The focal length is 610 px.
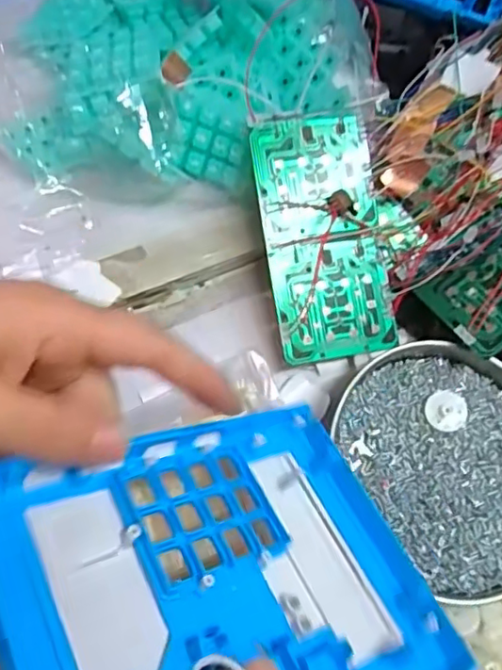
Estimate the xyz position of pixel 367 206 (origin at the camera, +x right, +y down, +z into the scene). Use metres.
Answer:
(0.071, -0.078, 0.375)

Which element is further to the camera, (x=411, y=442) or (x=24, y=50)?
(x=24, y=50)

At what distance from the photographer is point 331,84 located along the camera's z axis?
0.420 m

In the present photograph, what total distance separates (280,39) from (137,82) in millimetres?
108

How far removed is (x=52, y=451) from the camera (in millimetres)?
206

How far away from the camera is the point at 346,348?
1.197 ft

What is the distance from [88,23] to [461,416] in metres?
0.350

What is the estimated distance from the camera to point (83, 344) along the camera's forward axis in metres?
0.213

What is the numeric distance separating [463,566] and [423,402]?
0.298ft

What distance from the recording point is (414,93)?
37.8cm

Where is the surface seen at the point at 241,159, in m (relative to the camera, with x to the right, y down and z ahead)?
(-0.006, -0.108, 0.381)

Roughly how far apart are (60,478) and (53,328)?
5.7cm

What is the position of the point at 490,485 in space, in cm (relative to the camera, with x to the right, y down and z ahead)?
(13.5, 8.5, 34.5)

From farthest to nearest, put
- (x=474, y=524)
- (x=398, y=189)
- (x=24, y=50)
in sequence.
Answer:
(x=24, y=50)
(x=398, y=189)
(x=474, y=524)

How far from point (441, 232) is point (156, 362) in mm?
222

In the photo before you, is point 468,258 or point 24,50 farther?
point 24,50

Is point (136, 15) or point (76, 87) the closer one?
point (76, 87)

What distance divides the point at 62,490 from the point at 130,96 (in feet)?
0.829

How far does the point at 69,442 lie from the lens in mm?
207

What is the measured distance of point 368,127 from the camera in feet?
1.233

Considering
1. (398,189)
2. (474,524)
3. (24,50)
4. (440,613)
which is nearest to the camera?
(440,613)

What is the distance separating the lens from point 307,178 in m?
0.367

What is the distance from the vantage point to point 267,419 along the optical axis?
0.285 metres
